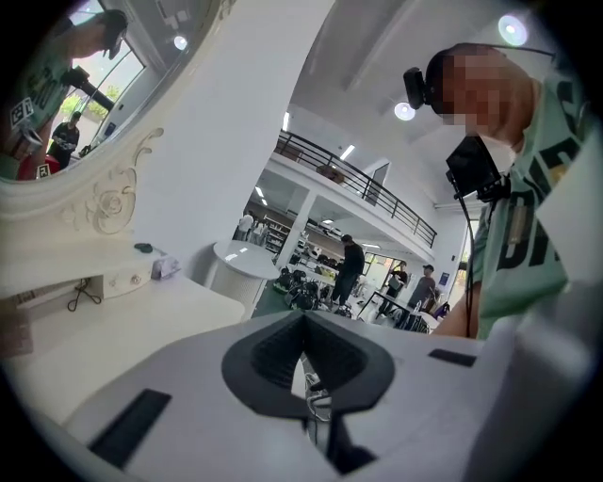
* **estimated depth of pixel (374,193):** 4412 millimetres.
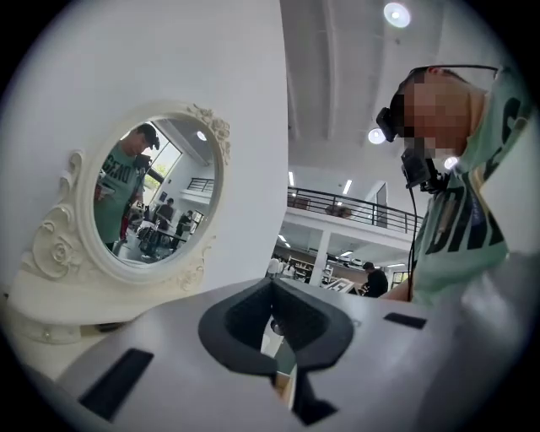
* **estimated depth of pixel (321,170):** 5309 millimetres.
